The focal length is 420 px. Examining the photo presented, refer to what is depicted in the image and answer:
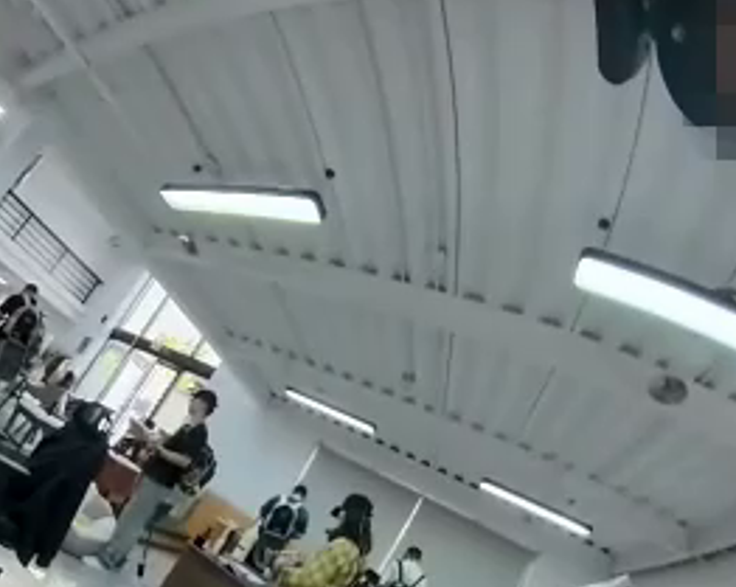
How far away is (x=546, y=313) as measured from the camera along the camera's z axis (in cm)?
269.8

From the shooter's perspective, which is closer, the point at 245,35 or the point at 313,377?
the point at 245,35

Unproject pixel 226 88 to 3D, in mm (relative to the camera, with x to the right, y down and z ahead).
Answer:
(-659, -1124, 2217)

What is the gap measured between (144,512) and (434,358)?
2.64m

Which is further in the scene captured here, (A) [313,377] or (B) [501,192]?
(A) [313,377]

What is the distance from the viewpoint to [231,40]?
195.9 cm

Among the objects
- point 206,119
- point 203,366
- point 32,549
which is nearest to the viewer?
point 32,549

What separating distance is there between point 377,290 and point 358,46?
1.58 meters

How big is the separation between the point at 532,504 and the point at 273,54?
13.618 ft

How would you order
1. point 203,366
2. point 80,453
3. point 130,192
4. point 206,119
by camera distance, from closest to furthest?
point 80,453, point 206,119, point 130,192, point 203,366

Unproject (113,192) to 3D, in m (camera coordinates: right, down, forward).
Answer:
(-2.010, -0.968, 3.216)

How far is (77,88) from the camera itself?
2.43 meters

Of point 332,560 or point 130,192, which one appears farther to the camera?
point 130,192

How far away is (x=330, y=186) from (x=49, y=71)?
1865mm

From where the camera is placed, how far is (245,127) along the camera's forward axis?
2.43 m

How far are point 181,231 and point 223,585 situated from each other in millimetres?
2988

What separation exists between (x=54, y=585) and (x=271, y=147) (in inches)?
114.10

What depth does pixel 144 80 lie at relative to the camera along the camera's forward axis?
227.8 cm

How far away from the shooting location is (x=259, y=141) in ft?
8.14

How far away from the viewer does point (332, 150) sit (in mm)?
2379

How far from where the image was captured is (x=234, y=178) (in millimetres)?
2826

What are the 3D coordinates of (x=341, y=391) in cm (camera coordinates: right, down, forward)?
(-25.0, 103.2, 461.8)

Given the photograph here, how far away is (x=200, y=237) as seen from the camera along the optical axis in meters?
3.59
